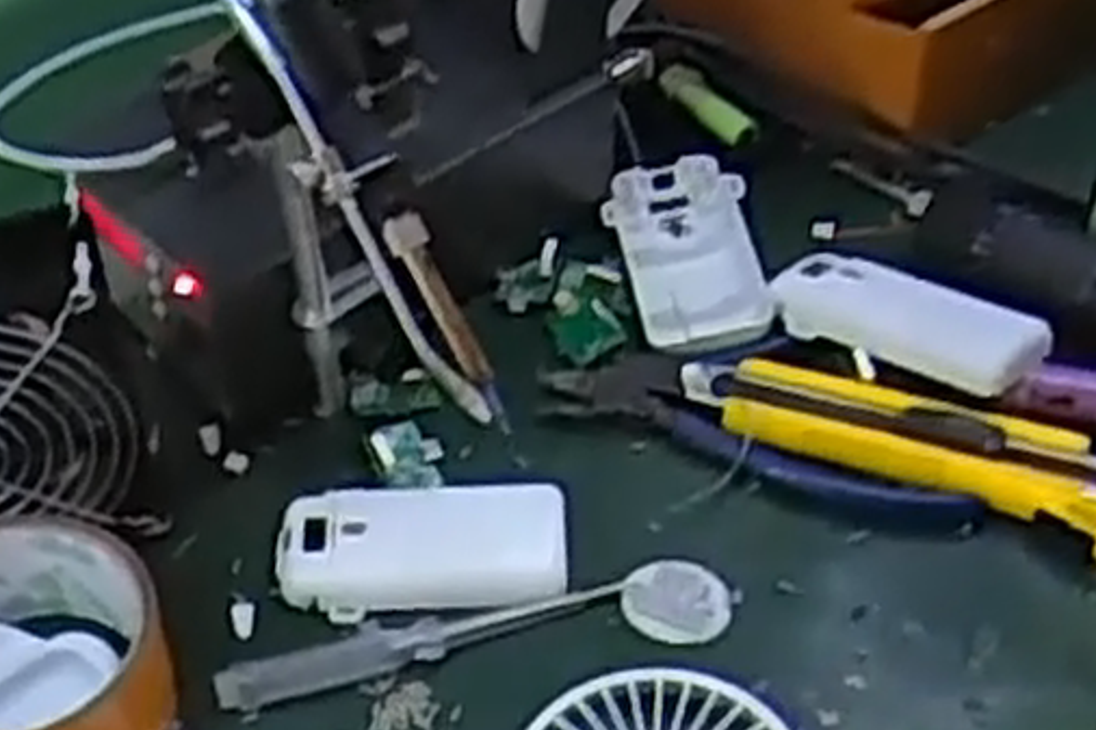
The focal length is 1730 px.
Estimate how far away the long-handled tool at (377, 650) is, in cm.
55.0
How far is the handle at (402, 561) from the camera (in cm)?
57.1
